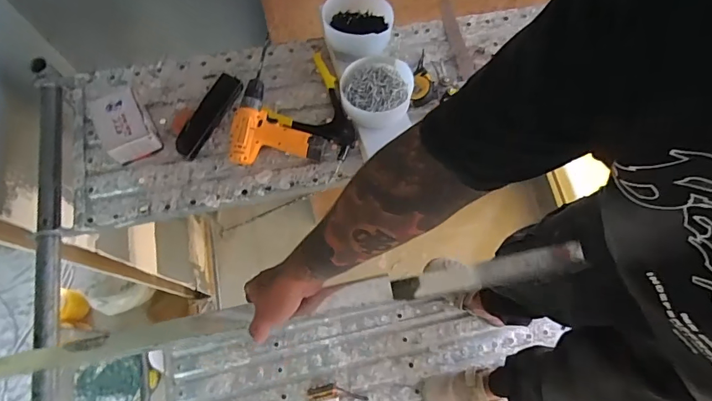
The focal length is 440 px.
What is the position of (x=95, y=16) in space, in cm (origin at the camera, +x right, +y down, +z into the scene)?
(-77.9, -55.3, 132.9)

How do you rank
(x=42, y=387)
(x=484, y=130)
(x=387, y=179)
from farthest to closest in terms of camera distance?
(x=42, y=387) > (x=387, y=179) > (x=484, y=130)

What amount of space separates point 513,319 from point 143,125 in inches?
37.01

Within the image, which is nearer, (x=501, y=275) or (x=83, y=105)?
(x=501, y=275)

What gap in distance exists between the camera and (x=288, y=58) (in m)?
1.072

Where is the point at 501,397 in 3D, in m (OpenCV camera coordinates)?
(0.379, 0.511, 1.150)

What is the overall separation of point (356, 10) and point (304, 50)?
15.6cm

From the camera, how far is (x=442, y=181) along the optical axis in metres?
0.390

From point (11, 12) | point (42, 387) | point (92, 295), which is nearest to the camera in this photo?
point (42, 387)

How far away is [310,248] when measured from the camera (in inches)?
20.32

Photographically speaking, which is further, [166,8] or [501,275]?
[166,8]

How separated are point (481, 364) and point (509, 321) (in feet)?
0.823

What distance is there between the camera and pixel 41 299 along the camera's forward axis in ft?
2.885

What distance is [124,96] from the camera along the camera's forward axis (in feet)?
3.127

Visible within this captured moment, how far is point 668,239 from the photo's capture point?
10.86 inches

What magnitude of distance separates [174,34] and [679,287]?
148.5 cm

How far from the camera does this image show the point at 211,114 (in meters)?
1.012

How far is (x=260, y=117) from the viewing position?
949 millimetres

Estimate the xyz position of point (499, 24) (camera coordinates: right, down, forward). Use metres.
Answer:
(0.369, -0.451, 1.110)

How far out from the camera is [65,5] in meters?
1.287

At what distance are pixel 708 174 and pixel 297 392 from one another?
3.889 ft

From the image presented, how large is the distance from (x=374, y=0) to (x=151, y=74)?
55.3 cm

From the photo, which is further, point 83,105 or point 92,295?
point 92,295
